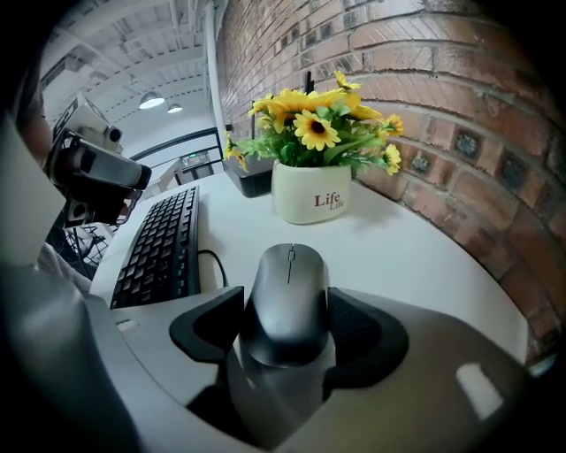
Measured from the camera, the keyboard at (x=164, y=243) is 13.3 cm away.
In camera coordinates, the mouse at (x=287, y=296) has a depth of 8.7 cm.
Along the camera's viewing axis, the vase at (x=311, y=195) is 16.0 cm out.
